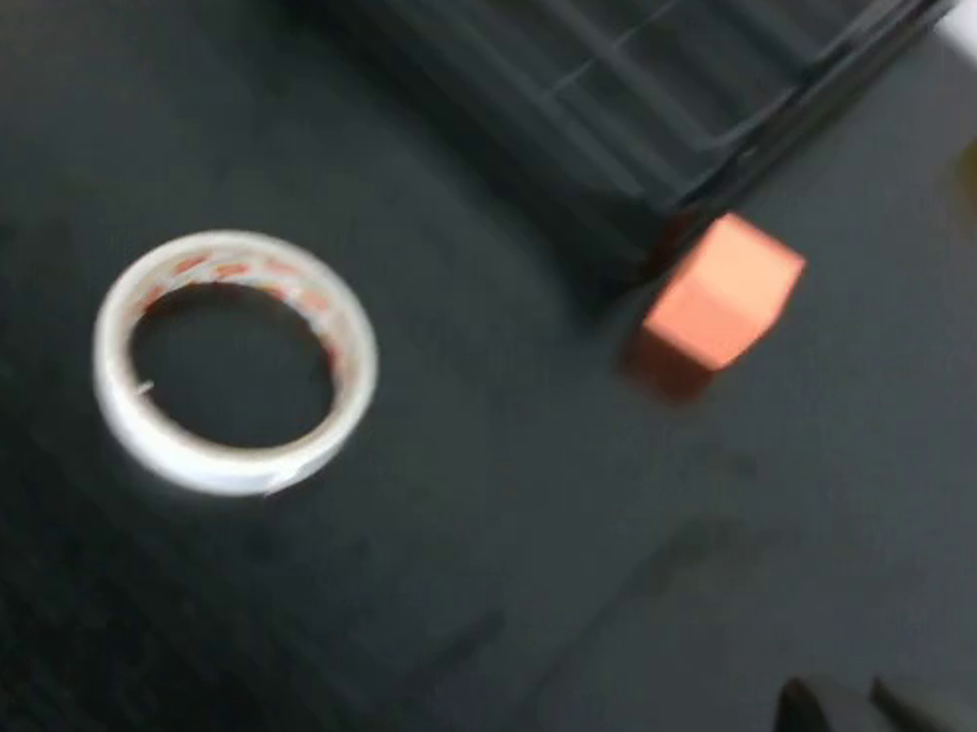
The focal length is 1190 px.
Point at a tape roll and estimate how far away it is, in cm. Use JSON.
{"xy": [269, 265], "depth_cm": 42.8}
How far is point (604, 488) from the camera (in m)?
0.447
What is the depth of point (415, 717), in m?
0.389
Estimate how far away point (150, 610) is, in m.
0.377
